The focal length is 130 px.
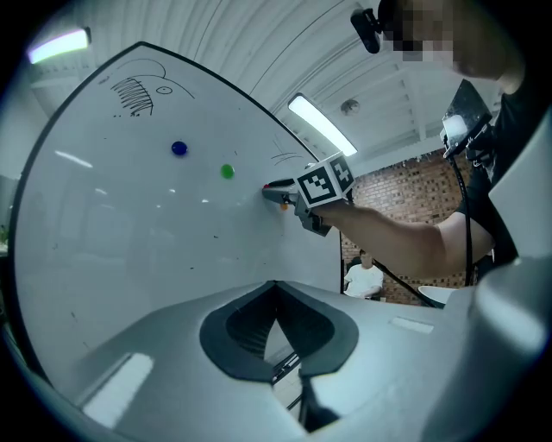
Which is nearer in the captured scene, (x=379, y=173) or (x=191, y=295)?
(x=191, y=295)

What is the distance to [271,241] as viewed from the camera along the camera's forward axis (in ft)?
1.143

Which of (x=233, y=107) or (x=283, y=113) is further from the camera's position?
(x=283, y=113)

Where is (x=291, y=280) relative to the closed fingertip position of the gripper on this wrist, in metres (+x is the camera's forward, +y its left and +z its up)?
(0.281, -0.041, -0.139)

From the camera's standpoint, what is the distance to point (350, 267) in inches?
73.01

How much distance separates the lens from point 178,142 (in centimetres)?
19.4

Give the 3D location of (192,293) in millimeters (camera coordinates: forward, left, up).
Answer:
(190, 148, -130)

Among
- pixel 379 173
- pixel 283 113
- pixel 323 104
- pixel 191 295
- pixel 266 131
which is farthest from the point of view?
pixel 379 173

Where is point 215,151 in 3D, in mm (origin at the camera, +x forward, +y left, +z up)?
(256, 137, 153)

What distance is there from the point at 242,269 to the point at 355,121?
2265 mm

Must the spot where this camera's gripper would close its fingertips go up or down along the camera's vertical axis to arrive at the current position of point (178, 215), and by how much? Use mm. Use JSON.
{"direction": "up", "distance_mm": 61}

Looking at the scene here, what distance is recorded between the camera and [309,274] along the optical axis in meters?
0.470

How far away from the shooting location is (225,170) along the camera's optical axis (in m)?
0.272

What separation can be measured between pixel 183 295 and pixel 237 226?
6.73 inches

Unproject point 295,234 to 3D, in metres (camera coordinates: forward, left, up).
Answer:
(0.435, -0.064, -0.049)

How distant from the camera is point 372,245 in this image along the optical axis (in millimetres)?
216

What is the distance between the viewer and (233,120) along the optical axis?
0.299 meters

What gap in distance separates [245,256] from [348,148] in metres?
1.929

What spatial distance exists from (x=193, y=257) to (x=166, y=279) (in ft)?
0.192

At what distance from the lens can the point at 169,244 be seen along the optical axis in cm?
17.7

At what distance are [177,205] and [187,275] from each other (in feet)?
0.402

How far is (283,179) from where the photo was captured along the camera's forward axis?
0.327m

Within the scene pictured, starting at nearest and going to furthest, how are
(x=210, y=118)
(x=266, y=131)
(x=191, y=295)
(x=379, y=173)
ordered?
(x=191, y=295), (x=210, y=118), (x=266, y=131), (x=379, y=173)

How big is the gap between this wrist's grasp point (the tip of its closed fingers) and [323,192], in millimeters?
153

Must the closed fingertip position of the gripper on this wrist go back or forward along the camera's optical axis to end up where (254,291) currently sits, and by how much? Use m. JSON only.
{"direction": "back", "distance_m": 0.023}

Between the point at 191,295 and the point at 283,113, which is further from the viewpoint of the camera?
the point at 283,113

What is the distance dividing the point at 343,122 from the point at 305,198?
2.071 meters
